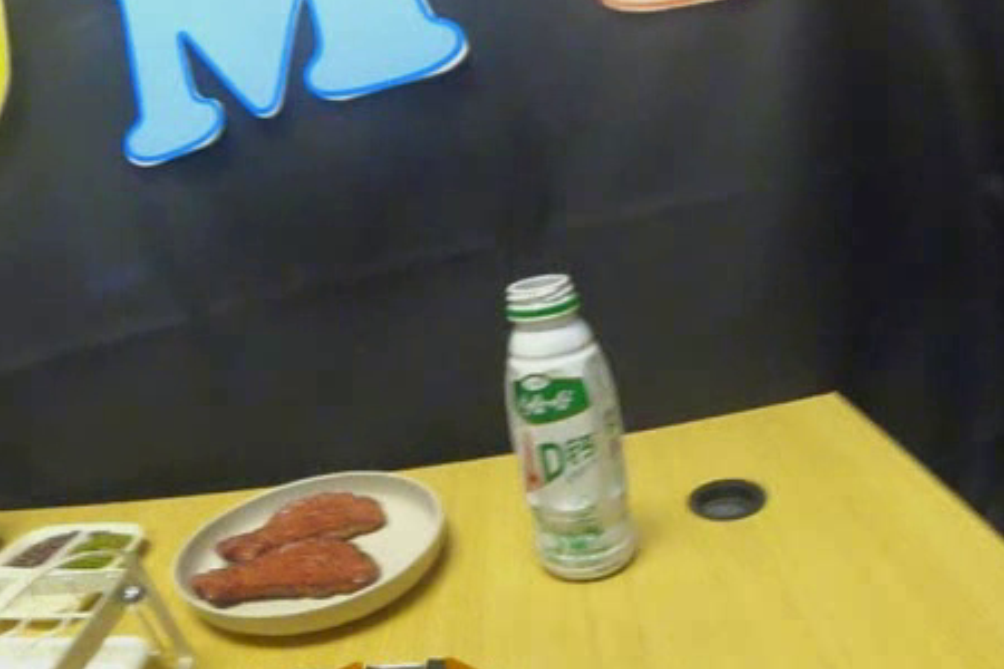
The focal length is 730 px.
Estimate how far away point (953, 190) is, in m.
0.518
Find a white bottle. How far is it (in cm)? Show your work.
Position in the image: (561, 382)
Endpoints: (512, 433), (620, 420)
Apparent size = sqrt((620 - 512)^2 + (433 - 420)^2) = 109 px
Physical size ≈ 5.8 cm
Depth = focal length * physical size / apparent size = 730 * 5.8 / 109 = 38.8 cm
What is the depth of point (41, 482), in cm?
75.7
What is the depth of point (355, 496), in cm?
56.3
